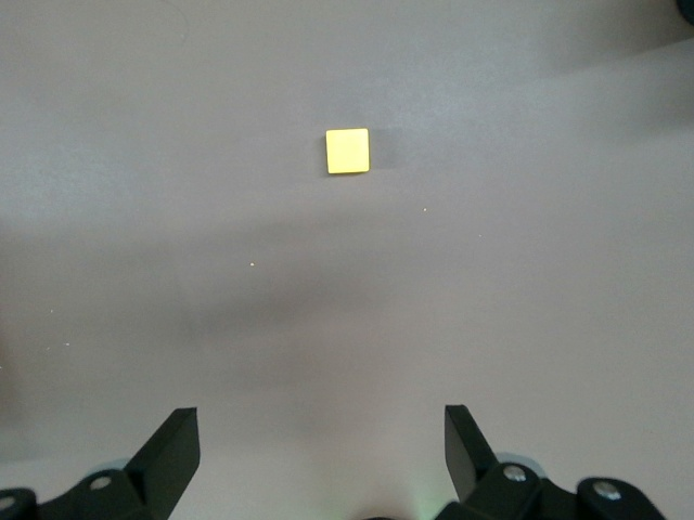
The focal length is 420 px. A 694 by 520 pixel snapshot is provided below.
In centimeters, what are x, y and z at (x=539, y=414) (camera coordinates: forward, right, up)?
(62.0, 28.2, -22.8)

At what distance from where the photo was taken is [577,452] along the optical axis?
0.633 meters

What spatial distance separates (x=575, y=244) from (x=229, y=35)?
51.9 cm

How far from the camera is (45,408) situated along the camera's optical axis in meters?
0.654

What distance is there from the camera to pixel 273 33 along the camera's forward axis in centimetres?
51.0

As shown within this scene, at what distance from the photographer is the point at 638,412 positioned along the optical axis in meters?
0.612

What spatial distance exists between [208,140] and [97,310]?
0.993ft

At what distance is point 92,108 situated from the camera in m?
0.541

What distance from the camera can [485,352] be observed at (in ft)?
1.968

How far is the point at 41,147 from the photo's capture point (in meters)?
0.556

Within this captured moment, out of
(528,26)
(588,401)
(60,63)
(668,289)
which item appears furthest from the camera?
(588,401)

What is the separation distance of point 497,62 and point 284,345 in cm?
46.8

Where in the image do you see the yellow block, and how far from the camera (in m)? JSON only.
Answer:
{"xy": [348, 151], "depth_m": 0.494}

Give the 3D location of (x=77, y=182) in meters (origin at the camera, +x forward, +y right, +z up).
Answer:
(0.565, -0.370, 0.108)

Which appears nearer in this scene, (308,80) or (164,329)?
(308,80)

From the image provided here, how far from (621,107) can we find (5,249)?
0.848m

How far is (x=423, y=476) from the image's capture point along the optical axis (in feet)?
2.150

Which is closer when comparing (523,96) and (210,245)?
(523,96)
